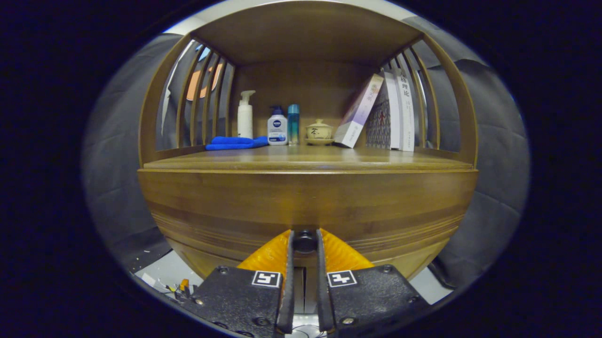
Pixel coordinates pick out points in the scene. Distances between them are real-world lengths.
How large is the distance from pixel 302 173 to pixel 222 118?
45.2cm

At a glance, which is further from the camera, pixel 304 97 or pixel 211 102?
pixel 304 97

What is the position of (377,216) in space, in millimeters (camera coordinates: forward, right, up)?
(126, 69, -50)

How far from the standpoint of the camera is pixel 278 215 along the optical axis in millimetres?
127

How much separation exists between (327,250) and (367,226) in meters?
0.055

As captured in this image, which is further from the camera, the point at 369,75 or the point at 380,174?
the point at 369,75

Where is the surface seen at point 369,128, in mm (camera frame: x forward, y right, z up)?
(425, 200, 151)

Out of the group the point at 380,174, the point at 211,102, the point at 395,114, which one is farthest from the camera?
the point at 211,102

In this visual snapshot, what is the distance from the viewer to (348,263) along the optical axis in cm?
7.6

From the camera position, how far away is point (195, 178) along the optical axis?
0.119 meters

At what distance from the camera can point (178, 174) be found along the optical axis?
119 millimetres

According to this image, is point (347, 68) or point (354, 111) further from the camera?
point (347, 68)

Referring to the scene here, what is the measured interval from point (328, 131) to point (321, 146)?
61mm

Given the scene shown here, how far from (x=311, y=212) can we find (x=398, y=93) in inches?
14.88

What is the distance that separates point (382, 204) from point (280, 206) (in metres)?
0.092

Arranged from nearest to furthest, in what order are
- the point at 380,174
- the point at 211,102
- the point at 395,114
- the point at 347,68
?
the point at 380,174, the point at 395,114, the point at 211,102, the point at 347,68

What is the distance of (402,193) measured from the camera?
12.0 cm

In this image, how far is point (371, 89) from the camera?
11.27 inches

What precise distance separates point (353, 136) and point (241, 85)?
0.442 meters

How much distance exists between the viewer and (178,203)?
0.127m

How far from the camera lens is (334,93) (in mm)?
431

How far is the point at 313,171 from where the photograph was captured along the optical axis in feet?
0.390

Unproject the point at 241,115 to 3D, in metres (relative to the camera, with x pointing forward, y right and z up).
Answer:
(0.377, -0.182, 0.181)
